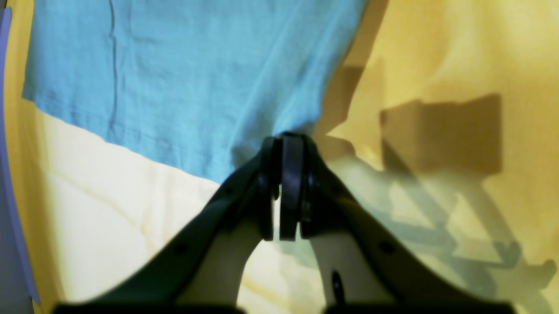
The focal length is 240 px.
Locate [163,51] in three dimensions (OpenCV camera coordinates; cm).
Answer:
(-8.4, -7.5, 16.4)

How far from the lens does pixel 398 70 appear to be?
10.5 cm

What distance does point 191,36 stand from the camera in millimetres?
150

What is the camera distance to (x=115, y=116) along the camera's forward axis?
205 mm

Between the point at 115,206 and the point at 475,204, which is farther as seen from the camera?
the point at 115,206

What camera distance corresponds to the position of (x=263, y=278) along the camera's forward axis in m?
0.17

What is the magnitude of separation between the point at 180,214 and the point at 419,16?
0.659ft

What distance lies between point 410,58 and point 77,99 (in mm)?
278

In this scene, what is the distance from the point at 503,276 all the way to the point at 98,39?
0.30 meters

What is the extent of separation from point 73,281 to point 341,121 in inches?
15.83

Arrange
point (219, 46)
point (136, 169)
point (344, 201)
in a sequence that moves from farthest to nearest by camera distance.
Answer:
point (136, 169)
point (219, 46)
point (344, 201)

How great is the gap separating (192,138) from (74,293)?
12.88 inches

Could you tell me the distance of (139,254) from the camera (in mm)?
231

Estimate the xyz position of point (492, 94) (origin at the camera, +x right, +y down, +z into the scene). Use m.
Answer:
(0.083, -0.026, 0.093)

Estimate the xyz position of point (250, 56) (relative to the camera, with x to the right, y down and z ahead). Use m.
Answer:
(-0.020, -0.059, 0.135)

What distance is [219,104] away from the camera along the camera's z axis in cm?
15.2

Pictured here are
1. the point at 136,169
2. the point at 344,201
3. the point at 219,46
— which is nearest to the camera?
the point at 344,201

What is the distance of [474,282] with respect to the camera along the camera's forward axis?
111mm

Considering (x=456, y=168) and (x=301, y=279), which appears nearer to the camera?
(x=456, y=168)

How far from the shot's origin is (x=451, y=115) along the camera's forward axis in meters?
0.10

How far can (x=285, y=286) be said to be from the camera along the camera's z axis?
0.16m

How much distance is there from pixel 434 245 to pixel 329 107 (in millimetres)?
85

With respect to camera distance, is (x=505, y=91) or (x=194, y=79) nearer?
(x=505, y=91)
